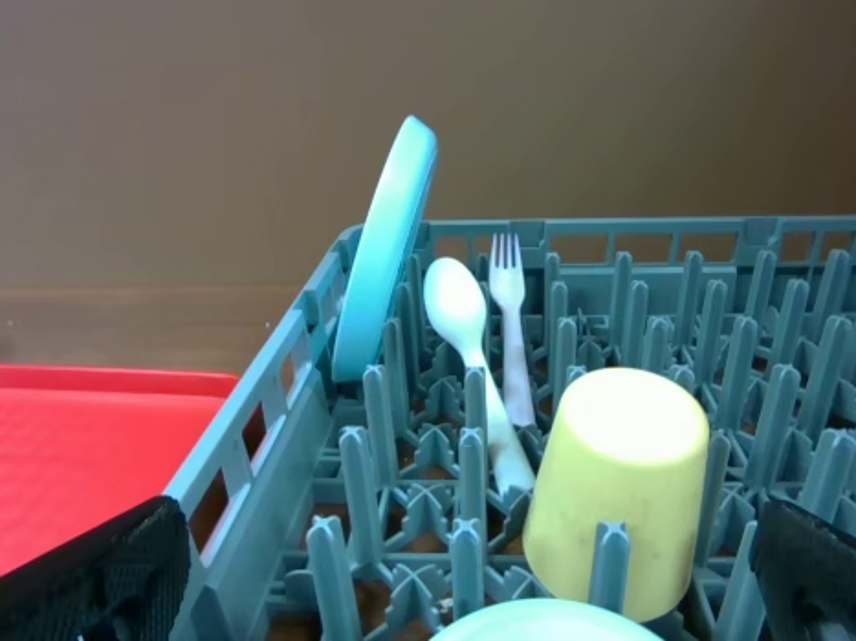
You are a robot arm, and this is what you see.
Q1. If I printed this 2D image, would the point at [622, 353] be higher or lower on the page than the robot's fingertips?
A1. higher

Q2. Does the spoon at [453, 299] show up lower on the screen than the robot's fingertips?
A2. no

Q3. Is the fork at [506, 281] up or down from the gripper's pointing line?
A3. down

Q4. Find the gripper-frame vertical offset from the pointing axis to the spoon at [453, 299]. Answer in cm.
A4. down by 6.2 centimeters

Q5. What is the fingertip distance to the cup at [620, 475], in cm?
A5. about 13.3 centimeters

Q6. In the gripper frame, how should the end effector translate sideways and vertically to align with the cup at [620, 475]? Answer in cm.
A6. right by 5.3 centimeters, down by 7.2 centimeters

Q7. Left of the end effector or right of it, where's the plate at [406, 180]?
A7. left

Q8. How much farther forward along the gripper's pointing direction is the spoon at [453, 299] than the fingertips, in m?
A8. about 0.234 meters

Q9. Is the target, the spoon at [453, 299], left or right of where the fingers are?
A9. left

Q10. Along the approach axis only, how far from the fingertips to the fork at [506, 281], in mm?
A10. about 313 millimeters

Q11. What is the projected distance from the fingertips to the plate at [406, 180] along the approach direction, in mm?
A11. about 253 millimeters

